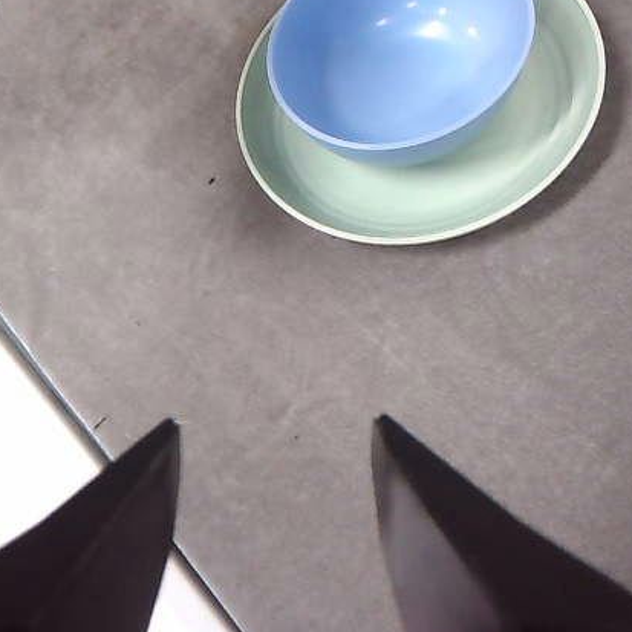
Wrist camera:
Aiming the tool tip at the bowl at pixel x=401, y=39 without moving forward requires 7.5 cm to the right and 5.4 cm up.
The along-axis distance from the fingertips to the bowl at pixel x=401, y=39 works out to 32.3 cm.
